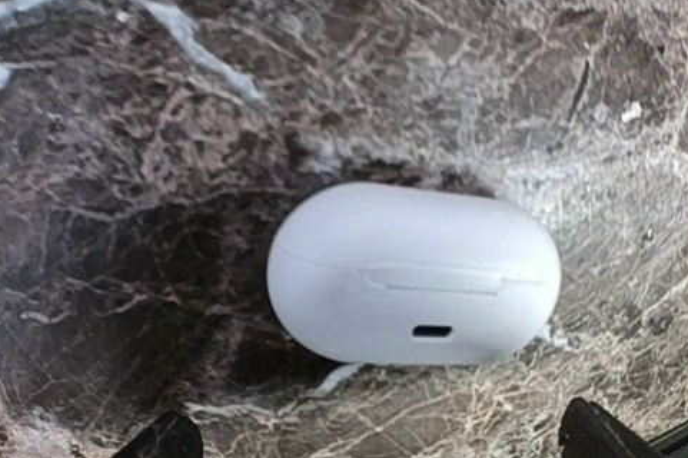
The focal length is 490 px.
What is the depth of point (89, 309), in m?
0.105
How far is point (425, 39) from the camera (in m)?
0.108
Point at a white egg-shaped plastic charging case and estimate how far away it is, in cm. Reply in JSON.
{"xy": [398, 276], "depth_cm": 9.3}
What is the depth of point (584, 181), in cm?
12.5
